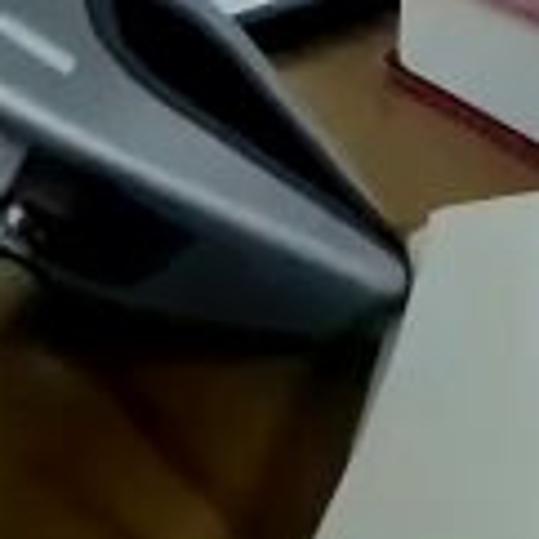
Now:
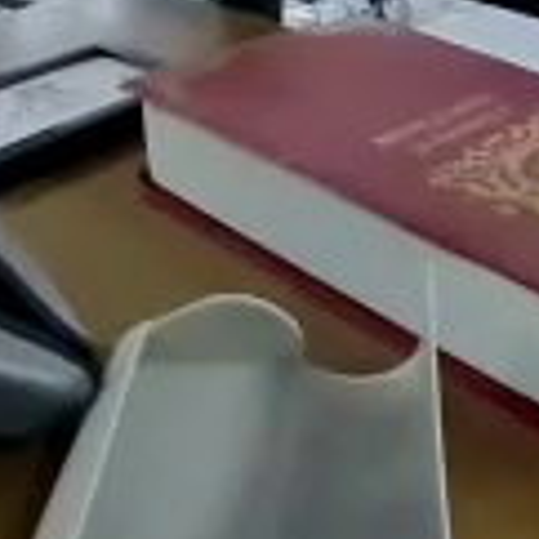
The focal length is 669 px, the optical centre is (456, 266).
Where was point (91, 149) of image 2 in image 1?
[324, 27]
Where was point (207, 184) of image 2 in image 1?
[475, 74]
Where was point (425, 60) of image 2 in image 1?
out of view
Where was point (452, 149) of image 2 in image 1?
out of view
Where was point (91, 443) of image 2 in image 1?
[412, 358]
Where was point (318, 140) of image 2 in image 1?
out of view
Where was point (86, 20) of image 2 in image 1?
out of view
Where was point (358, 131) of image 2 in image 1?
out of view
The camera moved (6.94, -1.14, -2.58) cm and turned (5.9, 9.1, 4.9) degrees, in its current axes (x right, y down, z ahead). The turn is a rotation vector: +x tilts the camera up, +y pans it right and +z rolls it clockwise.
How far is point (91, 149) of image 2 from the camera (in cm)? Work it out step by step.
In image 1: (324, 27)
Lens distortion: too large to triangulate
Depth by eye: about 32.2 cm
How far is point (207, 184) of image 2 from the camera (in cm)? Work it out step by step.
In image 1: (475, 74)
Lens distortion: too large to triangulate
Depth by eye: about 27.2 cm
